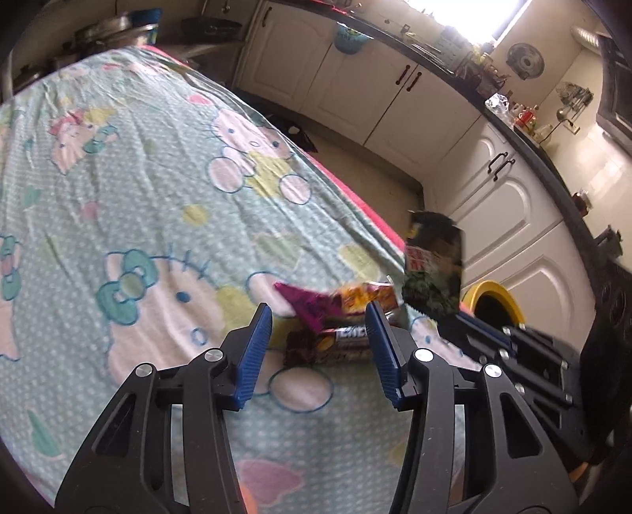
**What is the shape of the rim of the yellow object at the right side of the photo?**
The rim of the yellow object is round.

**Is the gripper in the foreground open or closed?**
The gripper is open.

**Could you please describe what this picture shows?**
A black gripper with blue-tipped fingers reaches towards snack wrappers on a surface covered with a light blue cartoon-patterned sheet, in a kitchen with white cabinets and a dark countertop.

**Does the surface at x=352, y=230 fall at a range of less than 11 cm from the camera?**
No.

